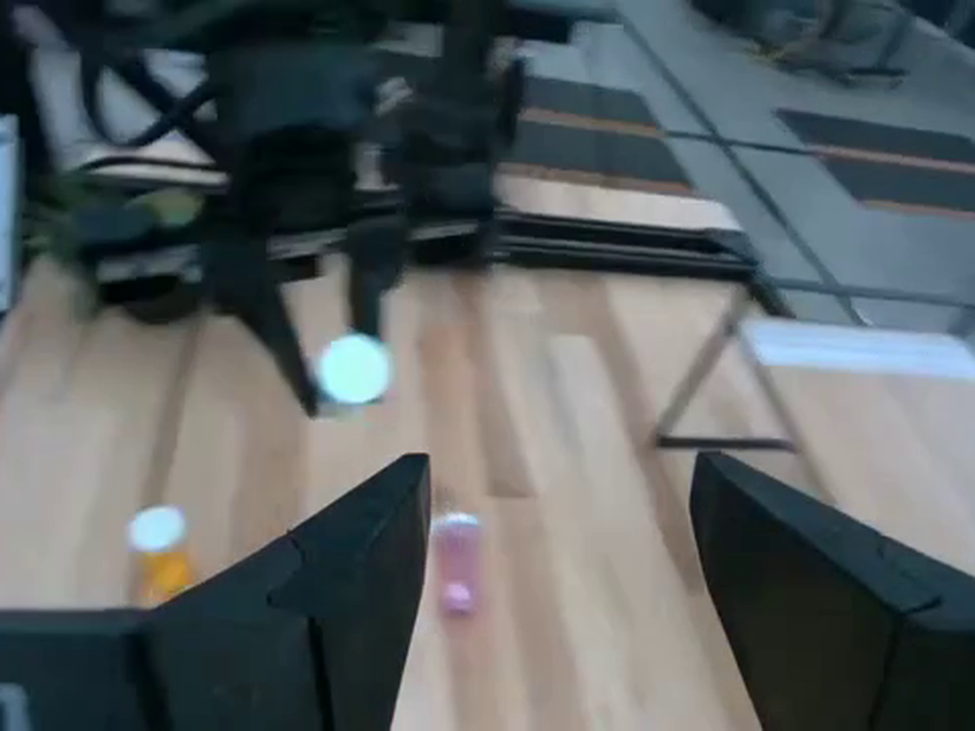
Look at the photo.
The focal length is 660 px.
Suppose the white cap @ (157, 528) slid a tiny bit right within the picture. Would its on-screen distance from the pink bottle @ (456, 528) grow?
(A) yes
(B) no
Answer: (B) no
The arm must reach the pink bottle @ (456, 528), starting from the white cap @ (157, 528); which direction across the image is that, right or left?
(A) left
(B) right
Answer: (B) right
